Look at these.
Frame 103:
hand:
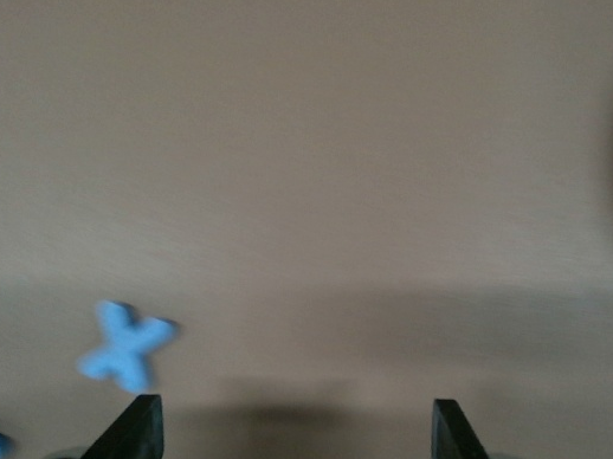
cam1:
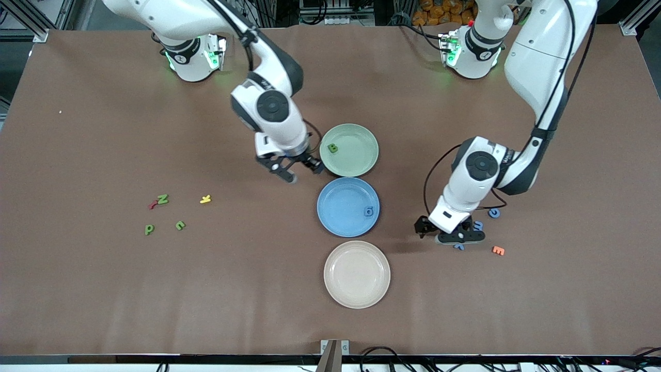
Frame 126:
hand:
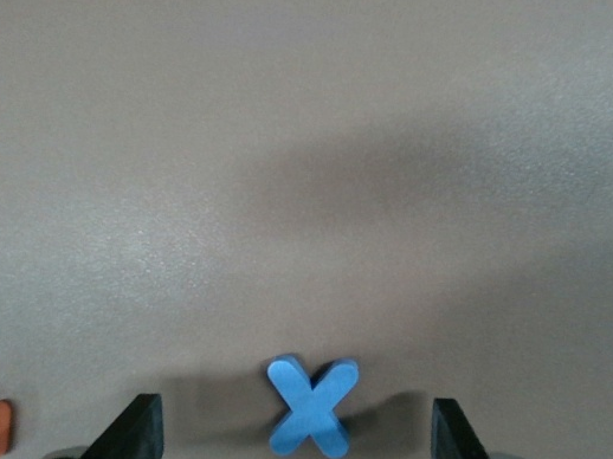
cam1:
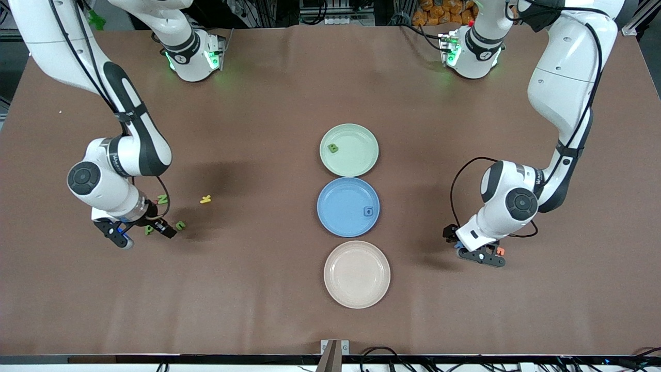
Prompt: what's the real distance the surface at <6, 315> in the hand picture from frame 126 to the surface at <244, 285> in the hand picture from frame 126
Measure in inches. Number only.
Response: 3

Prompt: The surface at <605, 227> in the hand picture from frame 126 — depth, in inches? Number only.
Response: 6

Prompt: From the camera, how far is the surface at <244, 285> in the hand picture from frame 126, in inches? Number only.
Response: 6

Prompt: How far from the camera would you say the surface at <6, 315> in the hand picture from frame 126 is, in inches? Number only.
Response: 6

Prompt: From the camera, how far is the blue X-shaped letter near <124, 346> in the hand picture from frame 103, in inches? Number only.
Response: 8

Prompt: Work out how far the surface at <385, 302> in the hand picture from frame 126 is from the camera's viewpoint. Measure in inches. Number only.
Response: 6

